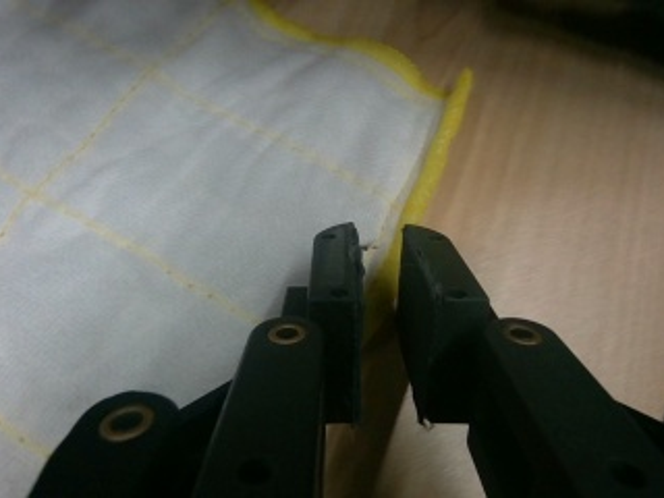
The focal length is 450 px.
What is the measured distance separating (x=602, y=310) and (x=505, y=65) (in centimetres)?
8.4

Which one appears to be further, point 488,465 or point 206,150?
point 206,150

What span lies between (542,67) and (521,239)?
0.066 m

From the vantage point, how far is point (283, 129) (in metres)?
0.134

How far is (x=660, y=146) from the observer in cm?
13.5

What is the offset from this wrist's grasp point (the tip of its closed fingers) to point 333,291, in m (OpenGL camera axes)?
(-0.010, 0.000, 0.038)

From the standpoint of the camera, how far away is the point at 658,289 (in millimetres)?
116

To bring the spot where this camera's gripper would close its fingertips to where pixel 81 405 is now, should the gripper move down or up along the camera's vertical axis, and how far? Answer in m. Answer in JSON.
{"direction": "down", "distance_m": 0.028}

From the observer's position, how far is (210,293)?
0.113 metres

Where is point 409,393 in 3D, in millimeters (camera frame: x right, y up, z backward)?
(18, -33, -102)

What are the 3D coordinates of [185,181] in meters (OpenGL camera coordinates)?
(-0.041, 0.019, -0.126)

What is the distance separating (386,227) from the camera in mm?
120

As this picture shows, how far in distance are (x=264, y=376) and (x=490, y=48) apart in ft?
0.452

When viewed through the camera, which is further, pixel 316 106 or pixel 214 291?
pixel 316 106

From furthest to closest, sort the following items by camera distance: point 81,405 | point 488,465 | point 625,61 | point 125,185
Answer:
point 625,61, point 125,185, point 81,405, point 488,465

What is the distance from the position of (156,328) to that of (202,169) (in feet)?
0.152

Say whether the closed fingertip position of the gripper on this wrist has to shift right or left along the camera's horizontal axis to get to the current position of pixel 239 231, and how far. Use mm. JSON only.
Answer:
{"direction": "left", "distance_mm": 35}

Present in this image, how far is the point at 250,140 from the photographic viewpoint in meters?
0.132

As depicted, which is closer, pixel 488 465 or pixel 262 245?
pixel 488 465

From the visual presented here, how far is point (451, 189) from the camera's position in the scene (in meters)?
0.127

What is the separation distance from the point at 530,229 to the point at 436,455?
2.53 inches

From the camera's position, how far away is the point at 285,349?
0.216ft

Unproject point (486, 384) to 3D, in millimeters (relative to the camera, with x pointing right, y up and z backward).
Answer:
(23, -20, -66)

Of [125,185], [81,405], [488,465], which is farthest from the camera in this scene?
[125,185]

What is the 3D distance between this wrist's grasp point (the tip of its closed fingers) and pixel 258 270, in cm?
3.0

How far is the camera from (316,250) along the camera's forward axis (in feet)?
0.290
